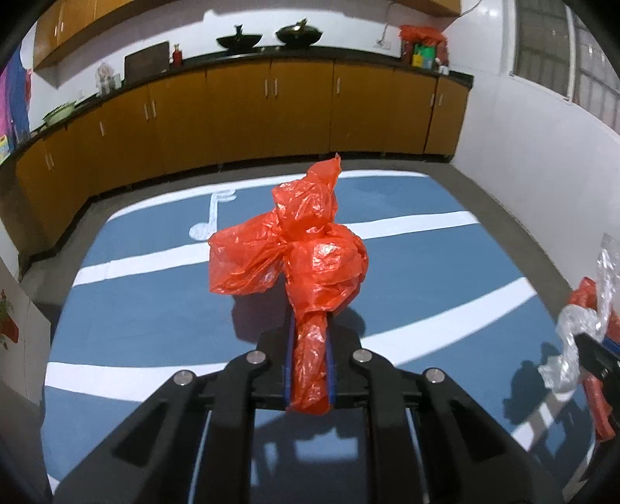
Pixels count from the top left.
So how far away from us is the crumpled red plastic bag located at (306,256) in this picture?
about 114 mm
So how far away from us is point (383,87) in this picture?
about 1223 mm
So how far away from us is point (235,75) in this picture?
about 1026 mm
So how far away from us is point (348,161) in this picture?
about 1563 mm
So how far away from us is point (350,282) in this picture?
about 113 mm
